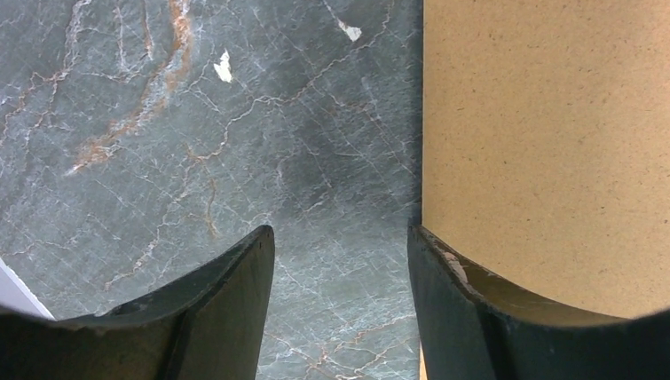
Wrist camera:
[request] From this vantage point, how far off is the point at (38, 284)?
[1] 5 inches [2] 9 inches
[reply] [2]
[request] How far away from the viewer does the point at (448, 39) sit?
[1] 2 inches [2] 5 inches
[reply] [2]
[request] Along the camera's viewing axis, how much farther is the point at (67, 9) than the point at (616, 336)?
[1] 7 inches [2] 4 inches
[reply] [2]
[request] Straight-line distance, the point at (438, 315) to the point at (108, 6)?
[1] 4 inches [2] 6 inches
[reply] [2]
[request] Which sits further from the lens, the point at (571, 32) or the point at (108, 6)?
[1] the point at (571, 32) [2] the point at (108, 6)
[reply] [2]
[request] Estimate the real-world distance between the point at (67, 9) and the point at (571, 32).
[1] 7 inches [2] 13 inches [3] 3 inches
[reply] [1]
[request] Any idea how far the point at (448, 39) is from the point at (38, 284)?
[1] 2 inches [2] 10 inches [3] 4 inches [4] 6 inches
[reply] [2]
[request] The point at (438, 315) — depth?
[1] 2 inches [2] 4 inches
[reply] [2]
